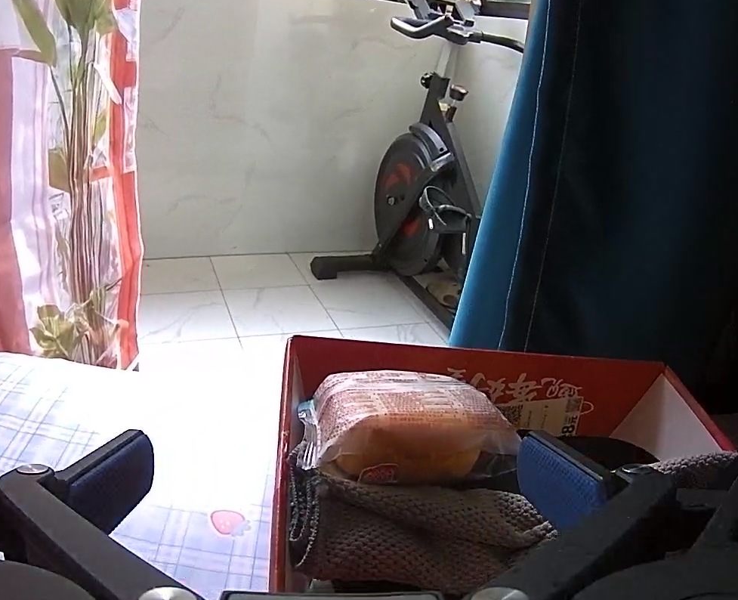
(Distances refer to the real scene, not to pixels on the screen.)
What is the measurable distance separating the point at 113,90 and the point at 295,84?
4.018 ft

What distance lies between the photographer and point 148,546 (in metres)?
0.350

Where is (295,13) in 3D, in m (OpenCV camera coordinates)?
(-0.248, -1.018, 1.812)

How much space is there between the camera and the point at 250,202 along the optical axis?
6.767 feet

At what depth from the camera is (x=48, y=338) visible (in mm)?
687

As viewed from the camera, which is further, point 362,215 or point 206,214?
point 362,215

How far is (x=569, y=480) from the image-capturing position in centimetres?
11.1

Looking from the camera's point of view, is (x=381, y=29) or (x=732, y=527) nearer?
(x=732, y=527)

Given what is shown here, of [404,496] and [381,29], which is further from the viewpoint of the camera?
[381,29]

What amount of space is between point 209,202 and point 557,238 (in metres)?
1.696

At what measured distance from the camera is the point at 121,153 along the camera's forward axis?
34.30 inches

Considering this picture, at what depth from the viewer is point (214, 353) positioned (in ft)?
5.007

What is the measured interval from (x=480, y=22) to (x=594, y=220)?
61.10 inches

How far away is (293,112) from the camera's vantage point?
196.9 centimetres

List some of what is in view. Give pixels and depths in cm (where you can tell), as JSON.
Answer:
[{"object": "checked tablecloth", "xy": [55, 410], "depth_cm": 45.4}, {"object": "grey knitted cloth", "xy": [411, 528], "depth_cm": 26.2}, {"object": "dark blue curtain", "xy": [644, 55], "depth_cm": 42.9}, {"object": "red cardboard box", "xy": [479, 361], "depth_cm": 40.7}, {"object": "exercise bike", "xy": [425, 185]}]

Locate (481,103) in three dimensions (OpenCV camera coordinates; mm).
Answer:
(364, -623, 1706)

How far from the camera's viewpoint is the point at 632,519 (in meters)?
0.078

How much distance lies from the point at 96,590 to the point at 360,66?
2115 millimetres
